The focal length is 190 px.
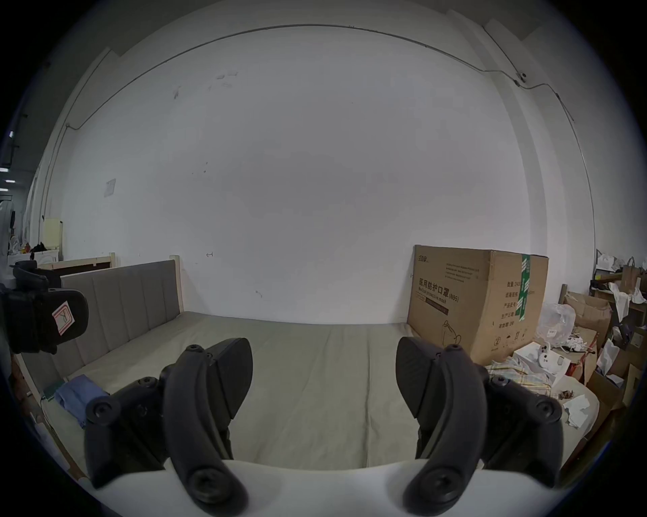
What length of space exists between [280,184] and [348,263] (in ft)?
1.975

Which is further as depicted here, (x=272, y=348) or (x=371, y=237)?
(x=371, y=237)

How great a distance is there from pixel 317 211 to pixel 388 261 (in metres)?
0.502

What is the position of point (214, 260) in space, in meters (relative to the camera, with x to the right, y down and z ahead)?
(-0.673, 0.009, 1.057)

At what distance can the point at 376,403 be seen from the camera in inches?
18.19

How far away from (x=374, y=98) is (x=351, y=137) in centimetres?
40.2

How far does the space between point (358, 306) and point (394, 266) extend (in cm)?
32.6

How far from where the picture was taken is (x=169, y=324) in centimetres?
82.7

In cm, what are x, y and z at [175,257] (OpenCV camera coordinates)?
(-97.4, -1.0, 102.0)

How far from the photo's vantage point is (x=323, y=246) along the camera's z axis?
1071mm

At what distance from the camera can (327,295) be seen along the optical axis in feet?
3.589

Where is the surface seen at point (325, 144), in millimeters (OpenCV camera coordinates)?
(9, -685, 1014)

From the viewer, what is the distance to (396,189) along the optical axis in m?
1.045

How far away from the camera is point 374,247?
3.544 feet

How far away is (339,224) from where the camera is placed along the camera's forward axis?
1.063 m

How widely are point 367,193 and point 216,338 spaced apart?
1.119m

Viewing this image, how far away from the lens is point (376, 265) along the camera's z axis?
1.089m

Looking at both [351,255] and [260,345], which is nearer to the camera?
[260,345]

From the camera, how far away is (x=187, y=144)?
97.0 centimetres

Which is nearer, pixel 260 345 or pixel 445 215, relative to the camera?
pixel 260 345

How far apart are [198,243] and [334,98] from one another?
1.298 meters
